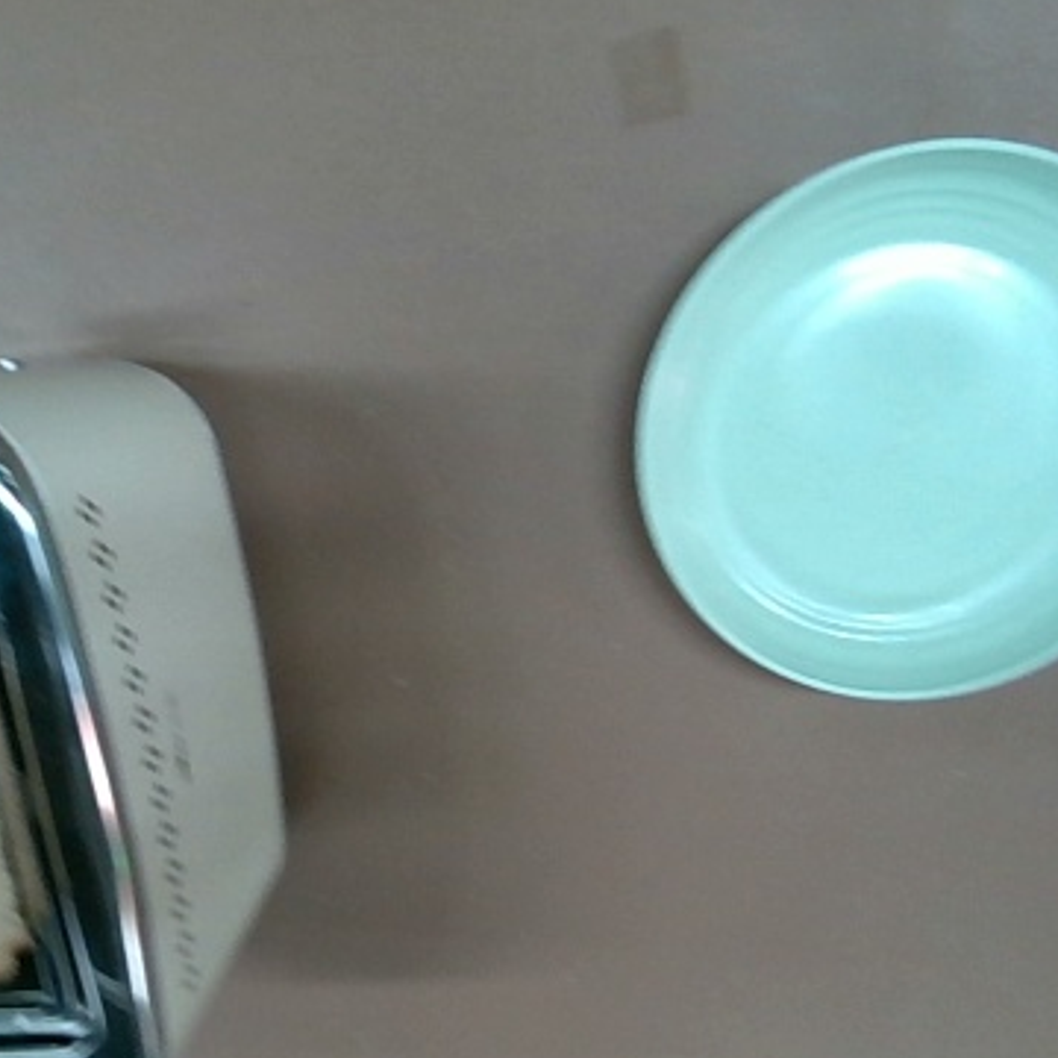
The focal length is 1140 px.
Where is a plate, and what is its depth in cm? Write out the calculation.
Position in the image: (930, 421)
Edge pixels: (933, 142), (933, 695)
Span in the image = 695 − 142 = 553 px
Physical span ≈ 20.0 cm
Distance from the camera = focal length × physical span ÷ span in the image = 1140 × 20.0 ÷ 553 = 41.2 cm
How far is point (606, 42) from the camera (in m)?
0.41
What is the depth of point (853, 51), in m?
0.40
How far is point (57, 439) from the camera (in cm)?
33.4
